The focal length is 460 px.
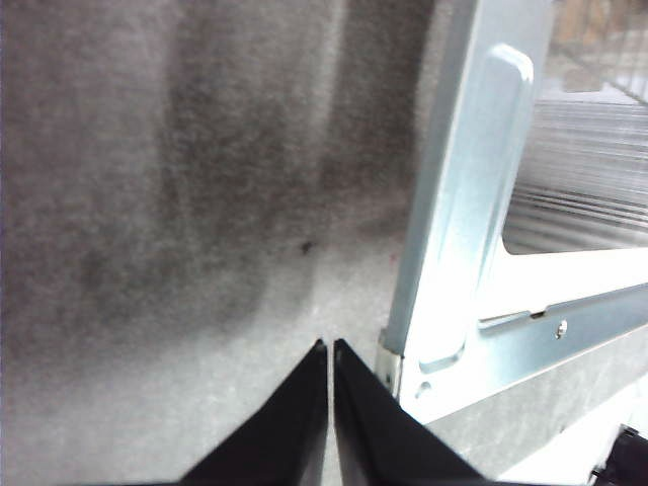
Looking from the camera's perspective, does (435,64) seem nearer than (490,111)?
No

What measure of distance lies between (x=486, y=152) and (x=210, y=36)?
0.214 feet

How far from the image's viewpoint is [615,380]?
42.1cm

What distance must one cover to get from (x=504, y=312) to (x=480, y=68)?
0.235 feet

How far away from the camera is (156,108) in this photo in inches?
3.86

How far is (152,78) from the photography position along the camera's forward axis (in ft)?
0.315

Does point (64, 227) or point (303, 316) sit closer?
point (64, 227)

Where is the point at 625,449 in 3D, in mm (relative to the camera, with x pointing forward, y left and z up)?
(474, -302, -212)

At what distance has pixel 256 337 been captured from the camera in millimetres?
134

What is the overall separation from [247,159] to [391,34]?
58 millimetres

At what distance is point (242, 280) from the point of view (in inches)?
4.91

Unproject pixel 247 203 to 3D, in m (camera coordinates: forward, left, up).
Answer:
(0.119, 0.022, 0.011)

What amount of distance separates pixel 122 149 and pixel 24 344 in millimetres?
45

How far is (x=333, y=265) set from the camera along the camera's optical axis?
0.474 feet

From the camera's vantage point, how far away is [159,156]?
101 millimetres

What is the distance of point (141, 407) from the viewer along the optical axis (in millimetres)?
116

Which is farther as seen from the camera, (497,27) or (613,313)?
(613,313)

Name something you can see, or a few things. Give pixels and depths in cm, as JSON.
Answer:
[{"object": "grey table", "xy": [183, 224], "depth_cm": 10.9}]
